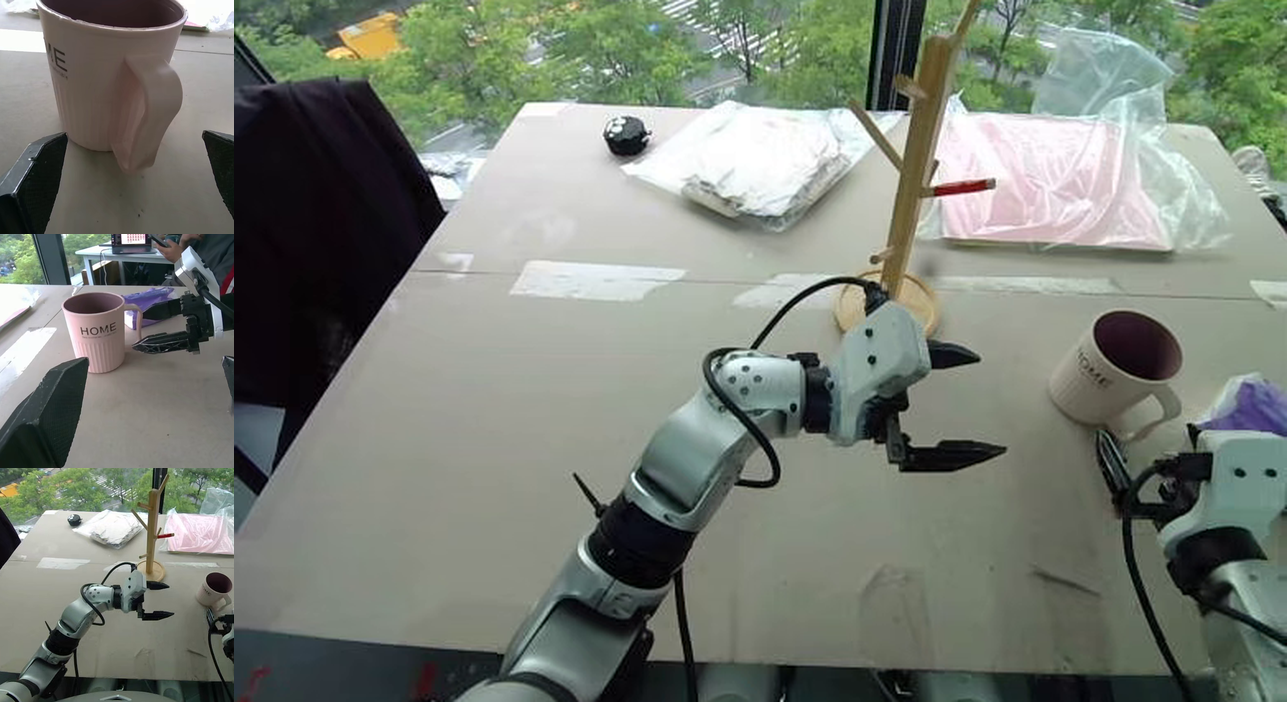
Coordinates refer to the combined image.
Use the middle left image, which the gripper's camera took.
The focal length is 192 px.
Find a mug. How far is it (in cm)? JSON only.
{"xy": [99, 334], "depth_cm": 25.0}
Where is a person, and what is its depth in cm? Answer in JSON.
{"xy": [226, 258], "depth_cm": 81.2}
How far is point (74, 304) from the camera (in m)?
0.291
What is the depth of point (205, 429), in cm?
22.1
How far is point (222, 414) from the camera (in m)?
0.236
